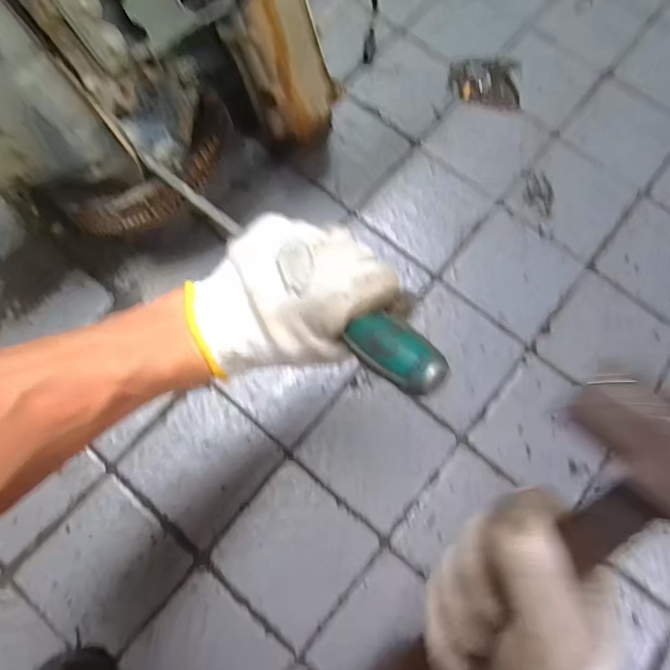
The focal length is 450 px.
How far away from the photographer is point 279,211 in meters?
0.615

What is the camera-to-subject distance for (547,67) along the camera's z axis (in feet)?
2.209

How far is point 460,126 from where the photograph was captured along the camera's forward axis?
0.654 meters

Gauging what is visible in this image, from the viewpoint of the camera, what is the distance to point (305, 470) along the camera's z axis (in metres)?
0.542

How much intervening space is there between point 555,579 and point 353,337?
15.9cm

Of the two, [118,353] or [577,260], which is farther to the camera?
[577,260]

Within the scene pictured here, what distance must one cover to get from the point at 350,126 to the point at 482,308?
0.327m

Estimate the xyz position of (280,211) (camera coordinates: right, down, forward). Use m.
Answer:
(-0.076, -0.172, 0.618)

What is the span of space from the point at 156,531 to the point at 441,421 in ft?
1.198

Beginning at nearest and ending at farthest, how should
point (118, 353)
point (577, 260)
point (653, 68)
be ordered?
point (118, 353), point (577, 260), point (653, 68)

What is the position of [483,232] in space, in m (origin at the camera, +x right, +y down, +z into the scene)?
(0.206, -0.142, 0.618)

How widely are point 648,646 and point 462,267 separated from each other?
1.573 feet

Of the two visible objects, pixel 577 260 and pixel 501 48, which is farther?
pixel 501 48

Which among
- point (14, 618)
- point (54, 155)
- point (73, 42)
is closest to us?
point (73, 42)

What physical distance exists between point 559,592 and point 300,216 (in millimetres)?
523

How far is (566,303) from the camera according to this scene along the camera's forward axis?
0.590m

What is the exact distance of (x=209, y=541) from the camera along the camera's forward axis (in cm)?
51.8

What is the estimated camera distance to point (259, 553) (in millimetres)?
515

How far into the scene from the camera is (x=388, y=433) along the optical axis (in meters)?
0.559

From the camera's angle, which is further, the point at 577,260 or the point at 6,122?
the point at 577,260

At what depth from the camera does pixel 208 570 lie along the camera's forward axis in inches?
20.06

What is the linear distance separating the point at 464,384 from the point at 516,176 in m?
0.309

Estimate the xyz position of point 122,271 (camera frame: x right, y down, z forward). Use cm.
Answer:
(-28.3, -8.5, 59.2)
